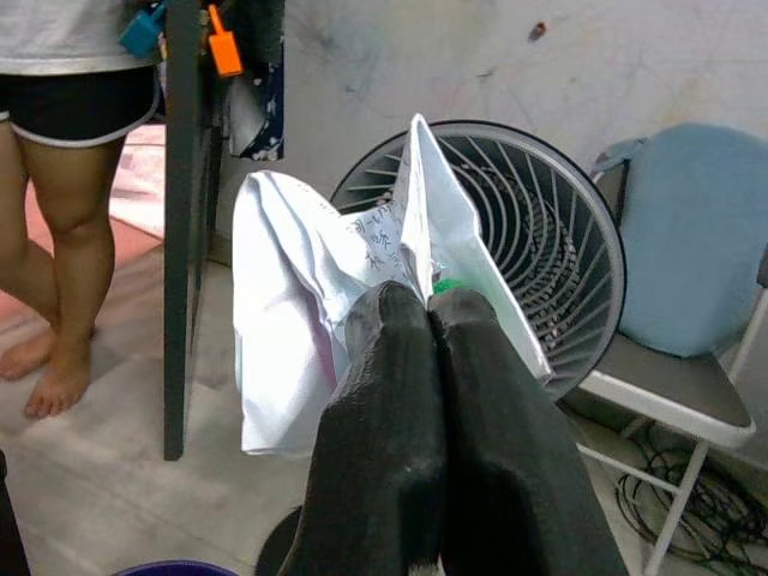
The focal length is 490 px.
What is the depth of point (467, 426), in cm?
6.1
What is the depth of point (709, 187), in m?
0.913
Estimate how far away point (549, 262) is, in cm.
38.0
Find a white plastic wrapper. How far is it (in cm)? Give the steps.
Position in the image: (305, 258)
Edge pixels: (234, 323), (485, 247)
Size in the image = sqrt((485 - 234)^2 + (323 - 247)^2) = 262 px
True size ≈ 6.8 cm
Depth = focal length * true size / size in the image = 490 * 6.8 / 262 = 12.7 cm
